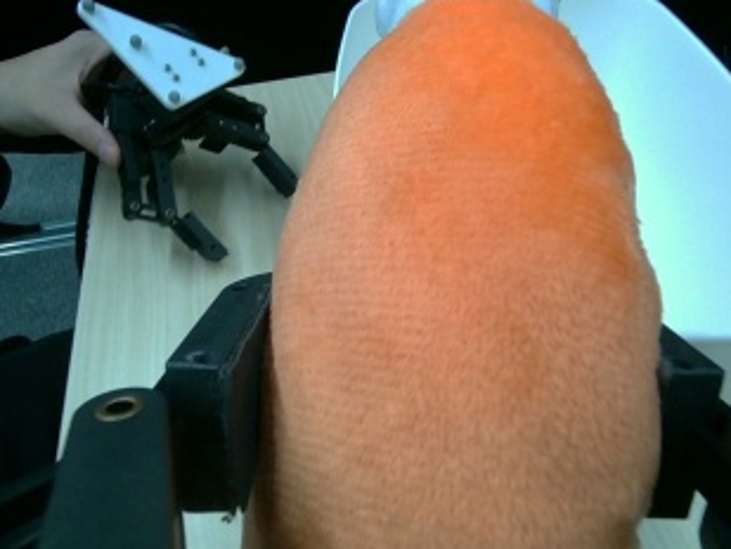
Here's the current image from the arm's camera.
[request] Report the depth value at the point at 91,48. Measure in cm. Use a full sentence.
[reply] The point at 91,48 sits 35.4 cm from the camera.
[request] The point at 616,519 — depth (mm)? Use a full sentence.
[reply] In camera coordinates, the point at 616,519 has a depth of 62 mm.
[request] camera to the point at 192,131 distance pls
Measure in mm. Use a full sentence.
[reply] From the lens, the point at 192,131 is about 370 mm away.
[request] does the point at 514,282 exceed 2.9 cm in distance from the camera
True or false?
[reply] True.
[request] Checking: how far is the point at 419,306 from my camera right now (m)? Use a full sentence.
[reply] The point at 419,306 is at a depth of 0.066 m.
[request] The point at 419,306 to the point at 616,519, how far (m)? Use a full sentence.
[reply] From the point at 419,306 to the point at 616,519 it is 0.035 m.
